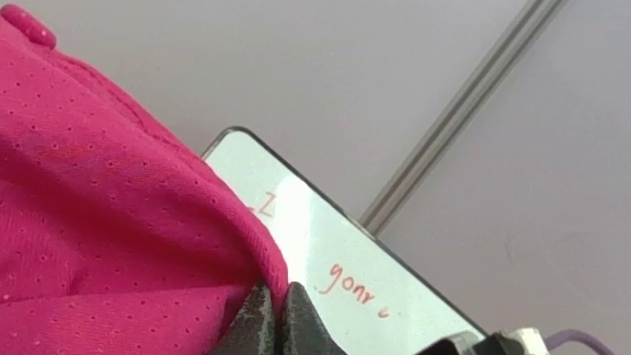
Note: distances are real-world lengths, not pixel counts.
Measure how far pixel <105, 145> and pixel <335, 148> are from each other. about 85.6 cm
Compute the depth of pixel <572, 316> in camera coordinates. about 89.6 cm
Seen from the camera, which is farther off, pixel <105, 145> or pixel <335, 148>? pixel <335, 148>
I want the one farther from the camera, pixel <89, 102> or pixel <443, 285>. pixel <443, 285>
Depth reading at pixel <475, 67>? about 100.9 cm
